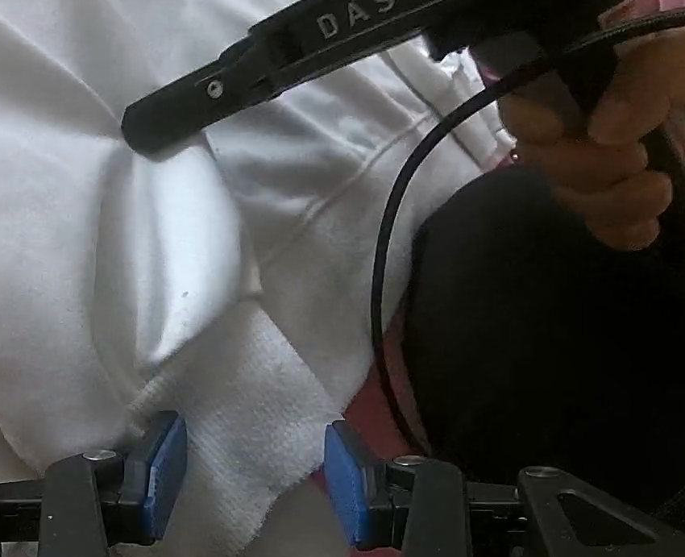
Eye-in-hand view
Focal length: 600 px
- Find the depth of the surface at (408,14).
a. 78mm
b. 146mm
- b. 146mm
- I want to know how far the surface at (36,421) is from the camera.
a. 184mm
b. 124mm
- b. 124mm
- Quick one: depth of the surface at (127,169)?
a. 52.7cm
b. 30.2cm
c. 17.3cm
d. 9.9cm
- c. 17.3cm
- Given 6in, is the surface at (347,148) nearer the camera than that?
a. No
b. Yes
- a. No
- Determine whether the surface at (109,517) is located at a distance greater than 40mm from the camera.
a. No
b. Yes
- b. Yes
